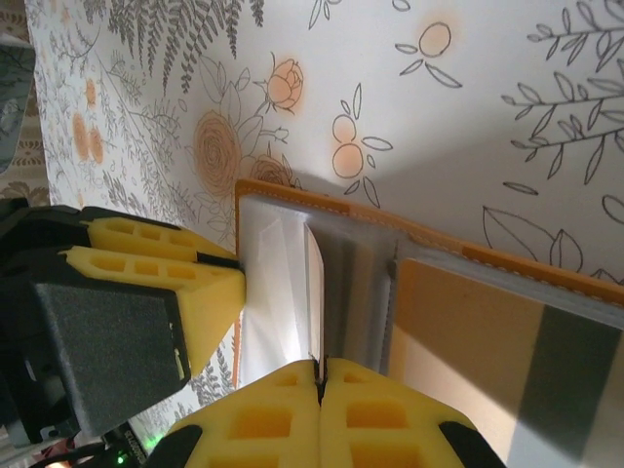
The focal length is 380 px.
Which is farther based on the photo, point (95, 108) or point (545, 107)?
point (95, 108)

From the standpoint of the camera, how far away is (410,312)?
10.3cm

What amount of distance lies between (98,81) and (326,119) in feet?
0.725

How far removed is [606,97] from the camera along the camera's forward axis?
74 millimetres

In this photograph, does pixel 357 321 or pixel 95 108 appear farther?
pixel 95 108

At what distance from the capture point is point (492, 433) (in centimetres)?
9.1

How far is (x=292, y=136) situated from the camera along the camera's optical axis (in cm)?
13.9

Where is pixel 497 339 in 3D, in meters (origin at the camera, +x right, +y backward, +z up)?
(0.042, -0.086, -0.024)

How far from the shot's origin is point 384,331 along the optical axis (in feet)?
0.371

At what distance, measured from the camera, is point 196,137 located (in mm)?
186

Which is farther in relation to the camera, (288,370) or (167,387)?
(167,387)

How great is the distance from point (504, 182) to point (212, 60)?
133 millimetres

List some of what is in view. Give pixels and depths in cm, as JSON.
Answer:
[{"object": "thin white leaf", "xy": [313, 292], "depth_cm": 12.1}]

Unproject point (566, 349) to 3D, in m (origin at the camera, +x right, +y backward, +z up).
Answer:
(0.051, -0.076, -0.023)

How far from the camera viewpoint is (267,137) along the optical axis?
5.84 inches

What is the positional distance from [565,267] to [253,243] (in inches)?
4.08

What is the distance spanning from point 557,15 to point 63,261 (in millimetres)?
142

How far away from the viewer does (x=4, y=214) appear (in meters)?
0.148
